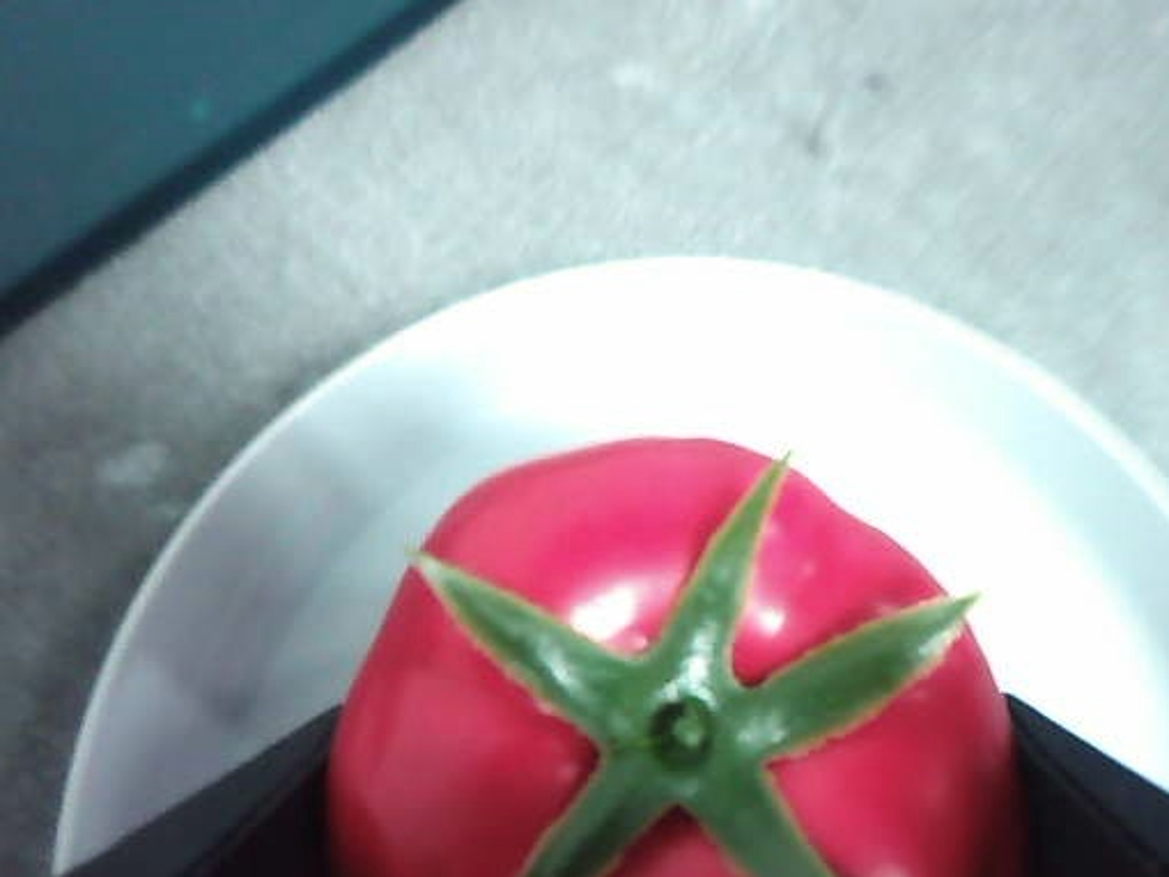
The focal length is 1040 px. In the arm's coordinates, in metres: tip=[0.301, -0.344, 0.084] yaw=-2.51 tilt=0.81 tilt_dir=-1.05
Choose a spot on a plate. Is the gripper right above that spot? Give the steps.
Plate: at (1117, 621)
Spot straight below the gripper: (687, 729)
Offset right in the image: about 0.083 m
Offset up in the image: about 0.031 m
Image right, in the arm's axes = (cos(yaw), sin(yaw)) = (cos(-2.51), sin(-2.51)) = (-0.807, -0.590)
Image up, in the arm's axes = (-sin(yaw), cos(yaw)) = (0.590, -0.807)
Move = offset right * image right + offset up * image up = 0.083 * (-0.807, -0.590) + 0.031 * (0.590, -0.807) = (-0.049, -0.074) m
Goal = tip + move = (0.301, -0.344) + (-0.049, -0.074) = (0.252, -0.418) m
Length of the move = sqrt((-0.049)^2 + (-0.074)^2) = 0.089 m
Lined up (within 0.02 m)? 0.089 >= 0.02, so no
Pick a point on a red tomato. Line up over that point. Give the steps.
Red tomato: at (455, 770)
Spot straight below the gripper: (687, 729)
Offset right in the image: about -0.023 m
Offset up in the image: about -0.011 m
Image right, in the arm's axes = (cos(yaw), sin(yaw)) = (cos(-2.51), sin(-2.51)) = (-0.807, -0.590)
Image up, in the arm's axes = (-sin(yaw), cos(yaw)) = (0.590, -0.807)
Move = offset right * image right + offset up * image up = -0.023 * (-0.807, -0.590) + (-0.011) * (0.590, -0.807) = (0.012, 0.022) m
Goal = tip + move = (0.301, -0.344) + (0.012, 0.022) = (0.313, -0.322) m
Length of the move = sqrt(0.012^2 + 0.022^2) = 0.025 m
Lined up to begin with (within 0.02 m)? 0.025 >= 0.02, so no
